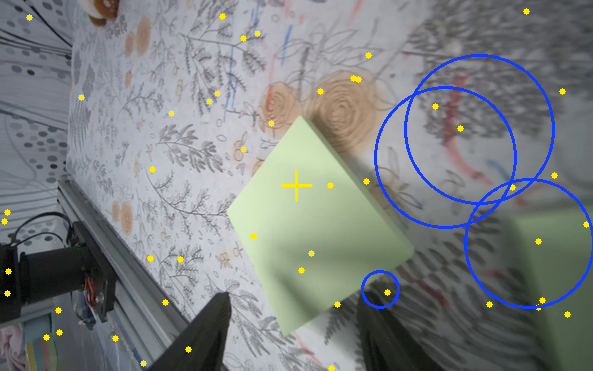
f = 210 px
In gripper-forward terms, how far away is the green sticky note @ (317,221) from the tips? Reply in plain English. Measured along the approach axis, the fingertips are short of the green sticky note @ (317,221) by 0.016m.
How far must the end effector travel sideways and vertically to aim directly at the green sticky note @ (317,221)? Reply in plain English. For the TCP to aim directly at the green sticky note @ (317,221), the required in-plane correction is 0.010m to the right and 0.031m up.
